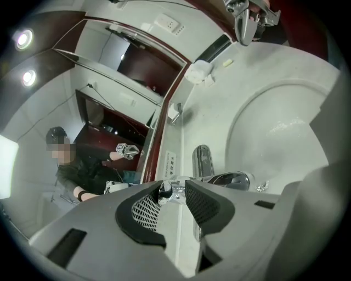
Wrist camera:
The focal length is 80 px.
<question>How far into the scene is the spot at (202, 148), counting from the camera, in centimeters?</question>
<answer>I'd estimate 25.3 cm.</answer>
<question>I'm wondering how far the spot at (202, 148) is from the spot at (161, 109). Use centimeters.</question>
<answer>It comes to 26.7 cm.</answer>
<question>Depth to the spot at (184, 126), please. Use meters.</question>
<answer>0.404 m or so.</answer>
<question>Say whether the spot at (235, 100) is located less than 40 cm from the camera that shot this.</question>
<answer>Yes</answer>
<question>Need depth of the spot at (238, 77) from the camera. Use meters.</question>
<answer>Somewhere near 0.228 m.</answer>
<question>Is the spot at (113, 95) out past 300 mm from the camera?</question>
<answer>Yes</answer>
